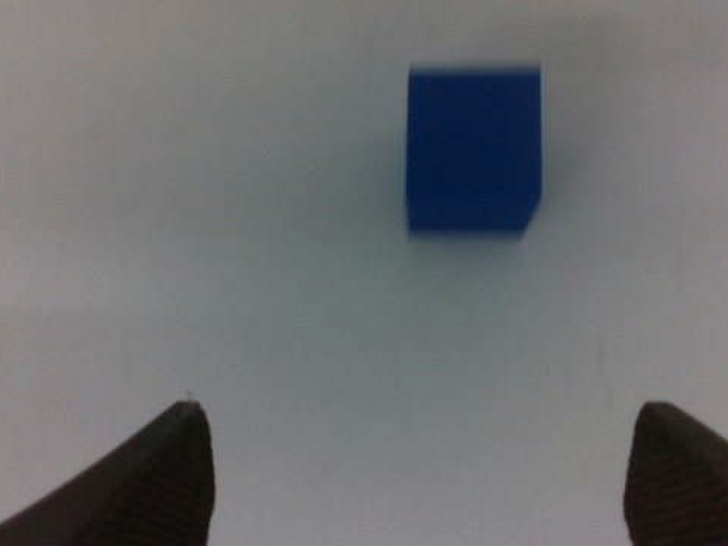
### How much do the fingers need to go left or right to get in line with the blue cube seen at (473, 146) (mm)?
Roughly 28 mm to the right for the blue cube seen at (473, 146).

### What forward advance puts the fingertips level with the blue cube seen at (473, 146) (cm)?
Roughly 15.3 cm.

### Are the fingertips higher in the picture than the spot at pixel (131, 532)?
Yes.

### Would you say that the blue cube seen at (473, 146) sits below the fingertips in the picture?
No.

